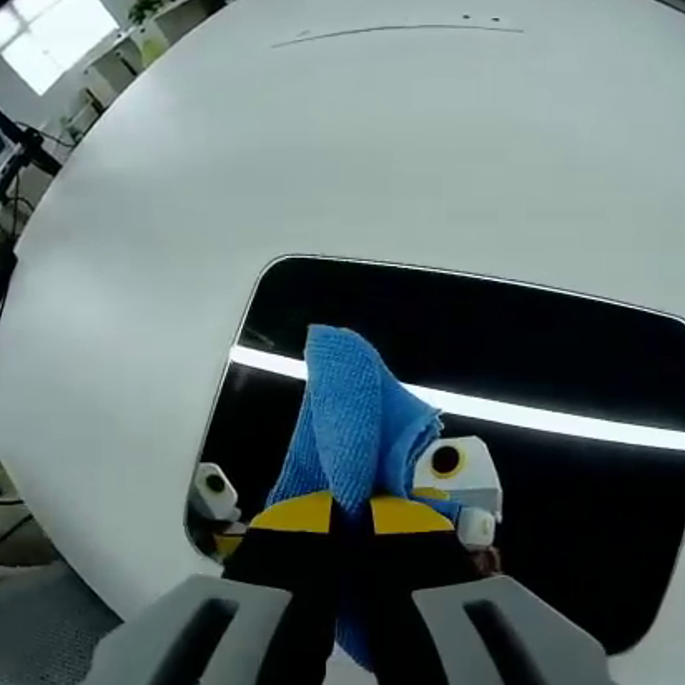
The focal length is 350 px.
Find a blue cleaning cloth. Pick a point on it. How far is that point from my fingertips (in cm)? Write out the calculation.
Where the fingertips would meet: pixel (362, 480), depth ≈ 12.8 cm
Blue cleaning cloth: pixel (363, 433), depth ≈ 10.8 cm
Ahead = object depth − fingertip depth = 10.8 − 12.8 = -2.0 cm
Right of the fingertips ≈ -0.2 cm
Down from the fingertips ≈ -2.5 cm
Total distance = √(ahead² + right² + down²) = √((-2.0)² + (-0.2)² + (-2.5)²) = 3.2 cm
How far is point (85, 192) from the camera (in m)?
0.345
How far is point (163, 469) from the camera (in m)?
0.166
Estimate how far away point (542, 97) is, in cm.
17.9
